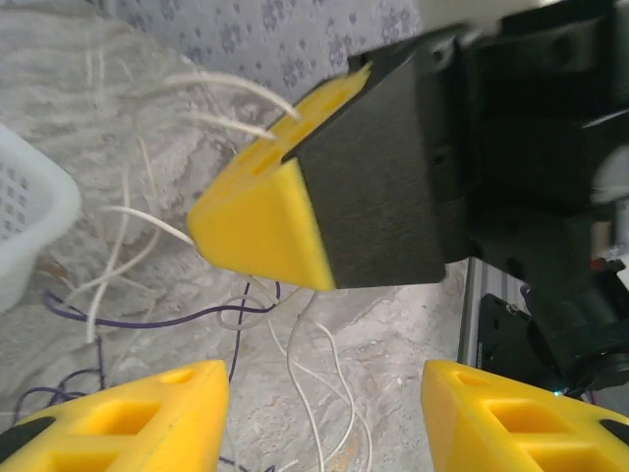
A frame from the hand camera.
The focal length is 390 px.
<question>I'd like the distance from the camera to pixel <215, 159>.</question>
<answer>0.454 metres</answer>
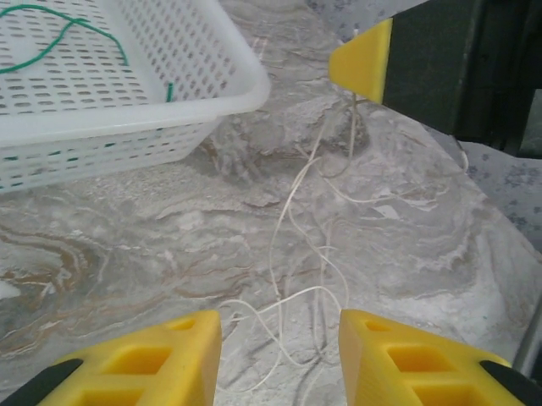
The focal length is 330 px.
<question>I'd like the distance from the camera to pixel <472, 32>.</question>
<answer>0.128 metres</answer>
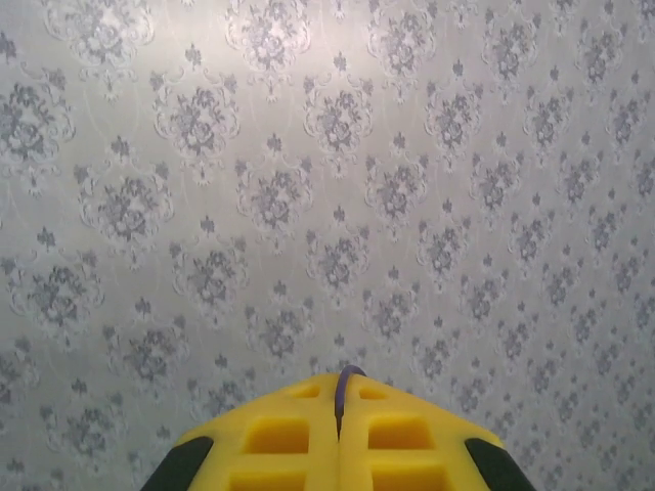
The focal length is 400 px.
<question>I'd like the distance from the camera to pixel <415, 340>.</question>
<answer>0.438 metres</answer>
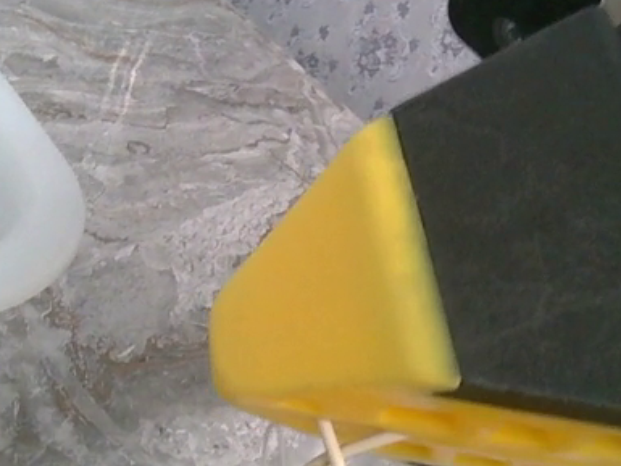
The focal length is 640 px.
<question>I'd like the distance from the camera to pixel <575, 60>.</question>
<answer>0.076 metres</answer>
